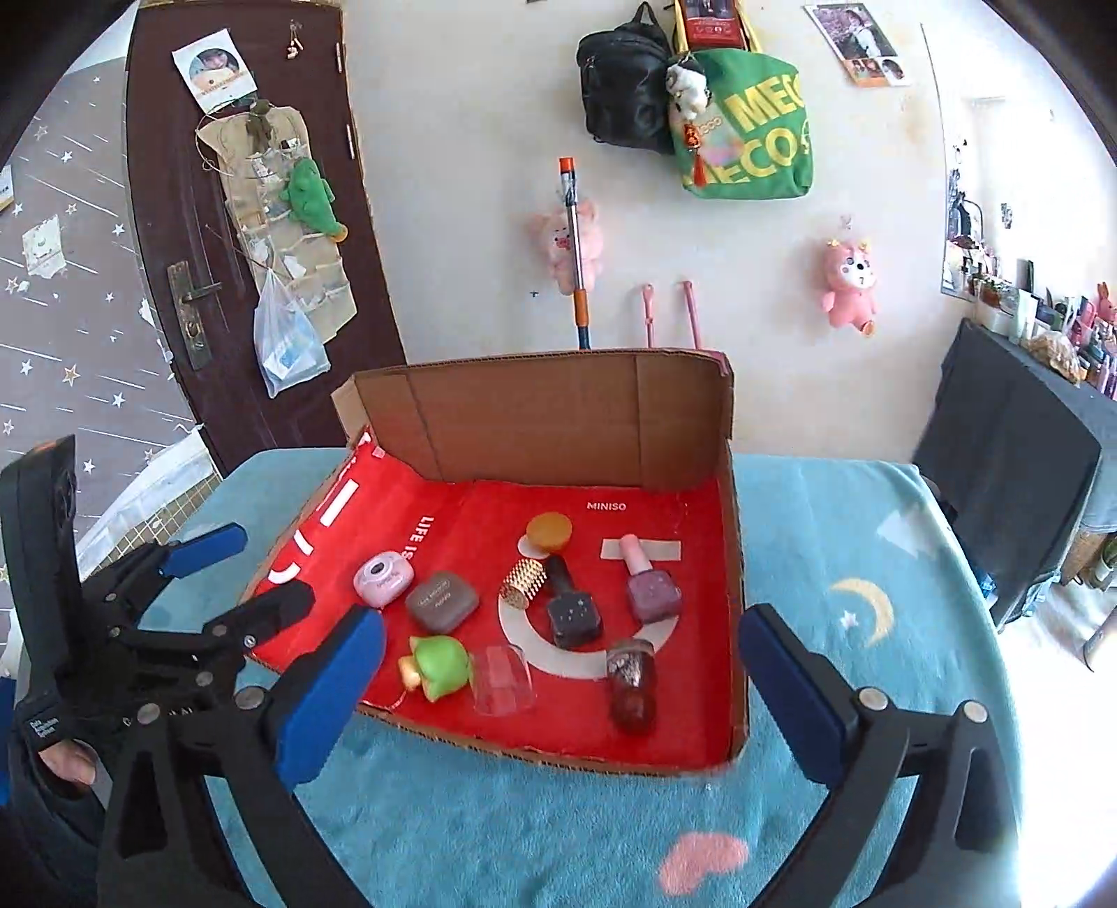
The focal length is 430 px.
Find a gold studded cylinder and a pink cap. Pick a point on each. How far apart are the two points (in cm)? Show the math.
Gold studded cylinder: pixel (525, 581), depth ≈ 30.4 cm
Pink cap: pixel (634, 556), depth ≈ 31.8 cm
Offset in the image plane ≈ 8.3 cm
Depth offset = 31.8 − 30.4 = 1.4 cm
Distance = √(offset in the image plane² + depth offset²) = √(8.3² + 1.4²) = 8.4 cm
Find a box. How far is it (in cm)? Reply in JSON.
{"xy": [602, 418], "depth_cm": 36.3}
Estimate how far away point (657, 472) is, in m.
0.380
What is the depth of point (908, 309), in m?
0.826
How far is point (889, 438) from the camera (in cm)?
107.8
